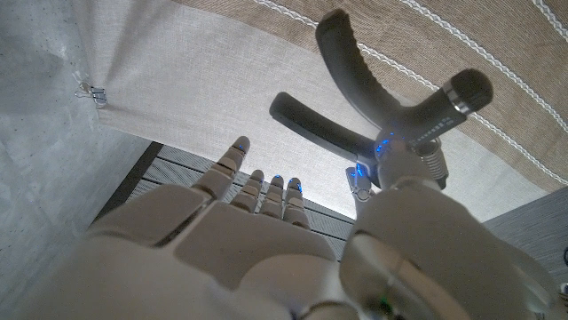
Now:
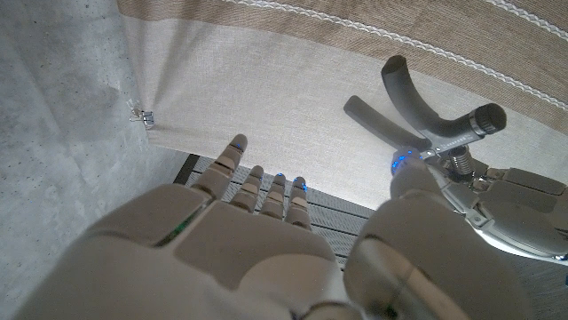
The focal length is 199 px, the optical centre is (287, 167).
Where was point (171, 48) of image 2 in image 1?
[128, 21]
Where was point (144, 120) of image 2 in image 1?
[94, 97]
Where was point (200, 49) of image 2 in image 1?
[161, 28]
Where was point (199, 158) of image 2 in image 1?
[163, 146]
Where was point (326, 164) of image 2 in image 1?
[292, 164]
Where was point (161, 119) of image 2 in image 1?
[114, 98]
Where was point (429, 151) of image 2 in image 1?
moved
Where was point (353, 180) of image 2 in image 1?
[318, 181]
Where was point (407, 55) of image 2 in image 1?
[374, 68]
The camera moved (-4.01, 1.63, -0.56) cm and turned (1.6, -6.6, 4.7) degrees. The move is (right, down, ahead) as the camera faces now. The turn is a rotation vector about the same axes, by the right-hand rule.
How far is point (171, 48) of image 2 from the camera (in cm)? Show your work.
Match in image 1: (128, 21)
Lens distortion: small, but non-square pixels can throw off triangulation
Depth by eye ≈ 55.4 cm
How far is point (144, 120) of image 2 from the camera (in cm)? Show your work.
Match in image 1: (94, 97)
Lens distortion: small, but non-square pixels can throw off triangulation
Depth by eye ≈ 71.0 cm
